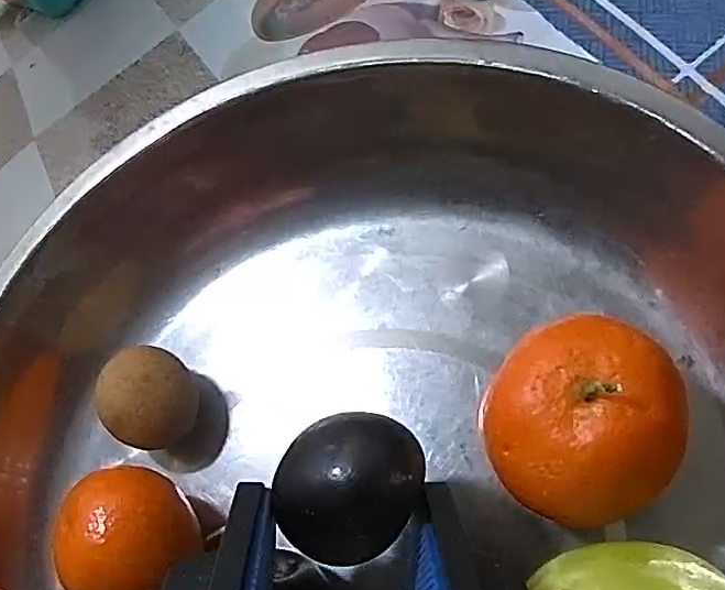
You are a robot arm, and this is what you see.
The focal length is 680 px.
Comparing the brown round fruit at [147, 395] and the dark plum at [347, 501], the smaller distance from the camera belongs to the dark plum.
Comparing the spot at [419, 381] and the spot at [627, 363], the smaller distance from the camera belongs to the spot at [627, 363].
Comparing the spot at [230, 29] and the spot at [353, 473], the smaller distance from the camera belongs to the spot at [353, 473].
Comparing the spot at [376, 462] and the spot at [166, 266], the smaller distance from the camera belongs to the spot at [376, 462].
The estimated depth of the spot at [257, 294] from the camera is 173 mm.
